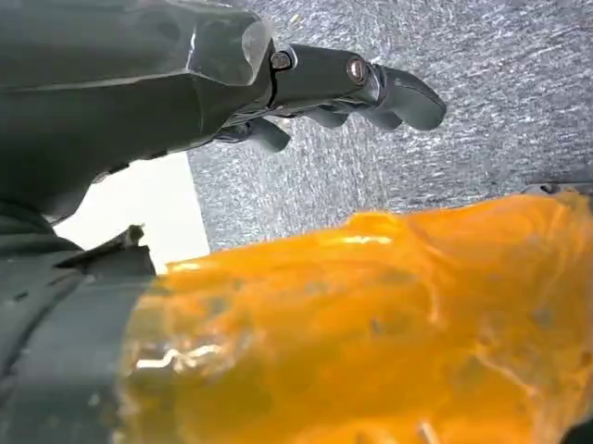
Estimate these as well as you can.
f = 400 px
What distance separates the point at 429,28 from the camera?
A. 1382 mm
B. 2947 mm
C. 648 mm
C
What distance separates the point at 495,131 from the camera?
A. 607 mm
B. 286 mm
A
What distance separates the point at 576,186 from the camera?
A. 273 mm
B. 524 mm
B
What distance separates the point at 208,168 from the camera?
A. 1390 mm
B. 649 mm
A
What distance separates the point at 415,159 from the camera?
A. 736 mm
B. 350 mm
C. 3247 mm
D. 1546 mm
A
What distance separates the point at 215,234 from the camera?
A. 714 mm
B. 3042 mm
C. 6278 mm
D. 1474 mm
D
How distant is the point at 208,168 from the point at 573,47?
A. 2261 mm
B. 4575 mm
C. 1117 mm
C
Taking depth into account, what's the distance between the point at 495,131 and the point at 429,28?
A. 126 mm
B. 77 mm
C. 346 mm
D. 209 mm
D
